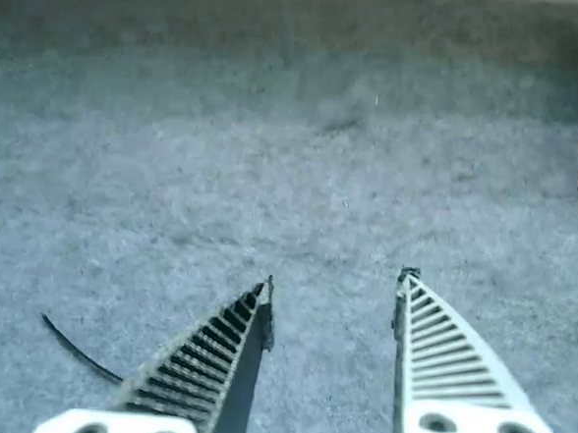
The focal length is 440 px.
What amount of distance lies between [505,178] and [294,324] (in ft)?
0.534

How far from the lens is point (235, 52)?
38.3 cm

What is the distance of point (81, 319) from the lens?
24.6 centimetres

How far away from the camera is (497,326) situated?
224 millimetres

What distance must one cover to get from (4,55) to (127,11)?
0.119 meters

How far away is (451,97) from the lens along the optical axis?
328 mm

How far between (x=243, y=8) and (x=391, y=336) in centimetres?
33.9

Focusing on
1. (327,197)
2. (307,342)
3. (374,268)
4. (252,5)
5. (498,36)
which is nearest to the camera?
(307,342)

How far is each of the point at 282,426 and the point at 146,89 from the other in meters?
0.279

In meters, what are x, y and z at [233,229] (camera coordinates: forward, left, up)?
(0.274, 0.034, -0.008)

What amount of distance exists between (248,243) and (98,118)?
0.567ft

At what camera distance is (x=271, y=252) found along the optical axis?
262 millimetres

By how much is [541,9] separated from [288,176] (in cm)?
28.0

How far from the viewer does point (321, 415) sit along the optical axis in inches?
8.10

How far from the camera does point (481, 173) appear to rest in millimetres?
284

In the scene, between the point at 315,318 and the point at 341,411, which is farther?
the point at 315,318

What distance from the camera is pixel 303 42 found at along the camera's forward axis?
38.4 cm

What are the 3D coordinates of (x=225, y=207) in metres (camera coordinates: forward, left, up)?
(0.284, 0.041, 0.006)

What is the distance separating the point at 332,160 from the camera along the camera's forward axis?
30.1 centimetres

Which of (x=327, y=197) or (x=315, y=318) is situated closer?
(x=315, y=318)

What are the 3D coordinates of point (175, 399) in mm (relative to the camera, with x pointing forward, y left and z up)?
(86, 22, -35)

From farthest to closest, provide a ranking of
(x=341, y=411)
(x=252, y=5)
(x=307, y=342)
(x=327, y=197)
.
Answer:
(x=252, y=5) → (x=327, y=197) → (x=307, y=342) → (x=341, y=411)

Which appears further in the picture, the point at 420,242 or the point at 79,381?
the point at 420,242
